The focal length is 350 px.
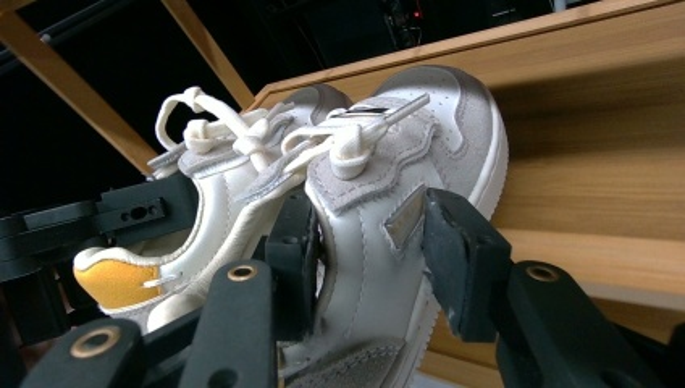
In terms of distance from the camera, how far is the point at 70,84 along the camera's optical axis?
0.916ft

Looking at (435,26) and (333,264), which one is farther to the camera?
(435,26)

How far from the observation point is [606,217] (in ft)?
0.446

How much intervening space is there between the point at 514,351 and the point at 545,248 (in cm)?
8.7

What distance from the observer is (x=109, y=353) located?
52 mm

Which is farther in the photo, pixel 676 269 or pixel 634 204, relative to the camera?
pixel 634 204

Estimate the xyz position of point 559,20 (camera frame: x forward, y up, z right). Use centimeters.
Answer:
(25.1, 12.5, 15.7)

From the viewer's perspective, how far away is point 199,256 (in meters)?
0.124

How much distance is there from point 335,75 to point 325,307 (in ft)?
1.050

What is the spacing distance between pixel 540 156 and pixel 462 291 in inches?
5.09

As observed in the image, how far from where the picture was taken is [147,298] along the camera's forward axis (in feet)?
0.447

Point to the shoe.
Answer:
[437,105]

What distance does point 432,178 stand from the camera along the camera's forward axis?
0.113 meters

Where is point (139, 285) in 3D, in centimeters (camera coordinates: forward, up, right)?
(13.4, -3.5, -7.8)

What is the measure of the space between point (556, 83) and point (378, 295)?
19.1 cm

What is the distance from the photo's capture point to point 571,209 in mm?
146

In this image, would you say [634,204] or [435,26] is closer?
[634,204]

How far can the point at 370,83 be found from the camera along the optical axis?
1.053ft
